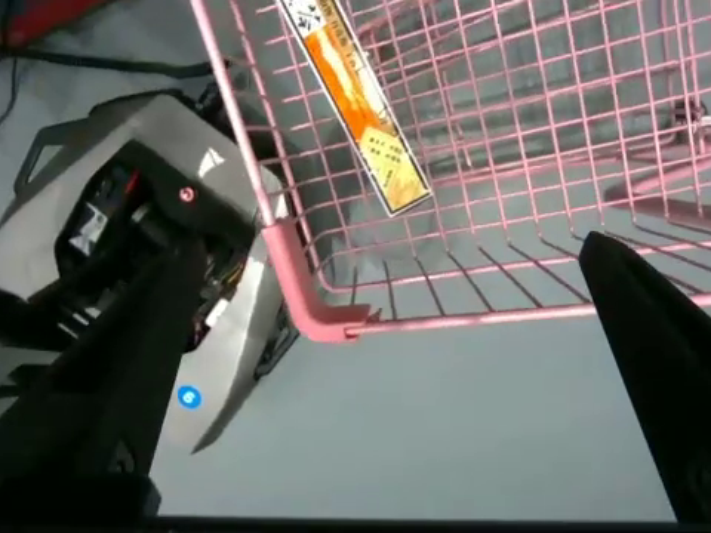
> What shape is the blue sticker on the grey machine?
Round
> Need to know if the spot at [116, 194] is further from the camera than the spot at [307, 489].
no
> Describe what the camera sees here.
A pink wire shopping basket sits above a grey floor, with a long orange and yellow package inside it. To the left is a grey and black machine with some exposed parts and a round blue sticker. Two dark gripper fingers reach in from the sides of the view.
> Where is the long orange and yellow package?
In the pink wire basket
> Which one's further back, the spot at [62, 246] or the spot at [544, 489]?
spot at [544, 489]
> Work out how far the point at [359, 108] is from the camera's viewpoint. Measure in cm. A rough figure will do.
37
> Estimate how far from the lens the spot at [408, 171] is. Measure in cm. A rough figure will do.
39
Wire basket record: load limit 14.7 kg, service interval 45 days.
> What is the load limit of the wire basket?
The wire basket's load limit is 14.7 kg.
